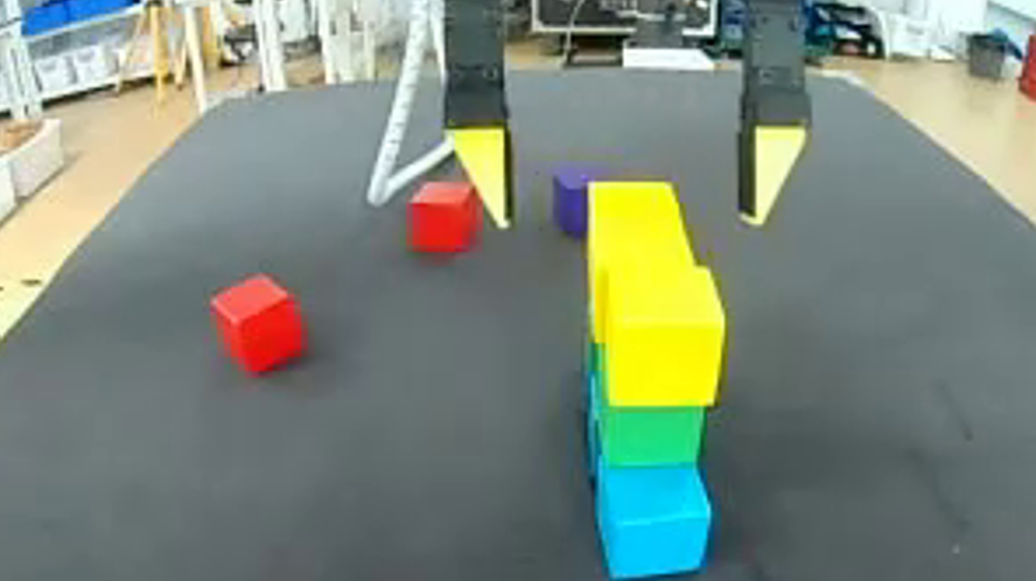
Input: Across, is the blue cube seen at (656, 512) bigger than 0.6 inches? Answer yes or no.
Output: Yes
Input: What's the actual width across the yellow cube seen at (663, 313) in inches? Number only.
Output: 1.2
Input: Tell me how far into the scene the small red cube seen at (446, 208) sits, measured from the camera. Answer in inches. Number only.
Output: 15.2
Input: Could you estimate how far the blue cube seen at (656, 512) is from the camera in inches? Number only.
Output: 8.6
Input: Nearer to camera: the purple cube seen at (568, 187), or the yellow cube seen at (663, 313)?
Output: yellow cube
